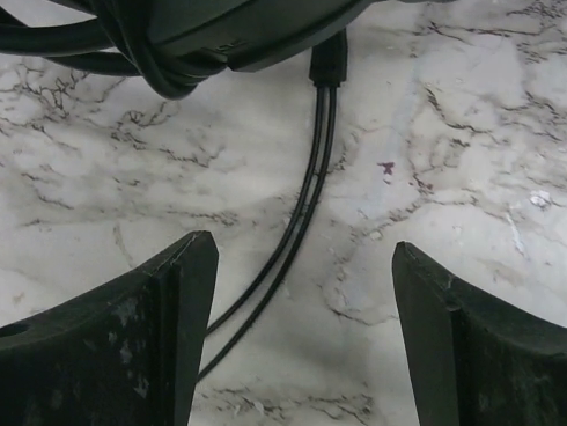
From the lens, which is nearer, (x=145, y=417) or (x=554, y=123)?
(x=145, y=417)

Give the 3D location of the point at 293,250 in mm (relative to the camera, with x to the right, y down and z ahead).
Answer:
(4, 16, 190)

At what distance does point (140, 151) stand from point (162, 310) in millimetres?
116

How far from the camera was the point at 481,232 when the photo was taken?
178 mm

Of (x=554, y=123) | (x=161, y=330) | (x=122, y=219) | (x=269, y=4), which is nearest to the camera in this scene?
(x=269, y=4)

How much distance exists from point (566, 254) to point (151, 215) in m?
0.173

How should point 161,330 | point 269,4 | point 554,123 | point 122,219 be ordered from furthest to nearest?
point 122,219 > point 554,123 > point 161,330 > point 269,4

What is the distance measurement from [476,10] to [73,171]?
18.8 centimetres

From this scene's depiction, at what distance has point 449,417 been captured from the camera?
0.277ft

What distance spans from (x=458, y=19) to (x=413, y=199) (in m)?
0.077

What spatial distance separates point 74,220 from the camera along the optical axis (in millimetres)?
209

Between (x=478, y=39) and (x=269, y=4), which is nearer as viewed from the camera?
(x=269, y=4)

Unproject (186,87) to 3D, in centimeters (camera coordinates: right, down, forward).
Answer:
(-2.4, -3.1, 11.2)

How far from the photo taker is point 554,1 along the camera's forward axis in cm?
17.3

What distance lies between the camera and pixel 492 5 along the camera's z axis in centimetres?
17.7

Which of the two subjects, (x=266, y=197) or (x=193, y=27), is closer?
(x=193, y=27)

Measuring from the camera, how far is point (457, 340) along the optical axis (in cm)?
7.8

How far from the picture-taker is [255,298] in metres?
0.194

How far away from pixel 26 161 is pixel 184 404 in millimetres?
149

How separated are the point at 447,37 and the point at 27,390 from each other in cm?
18.3

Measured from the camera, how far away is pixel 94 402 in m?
0.075

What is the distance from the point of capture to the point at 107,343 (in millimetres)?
80

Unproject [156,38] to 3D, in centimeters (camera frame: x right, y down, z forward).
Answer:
(-2.4, -3.3, 8.7)
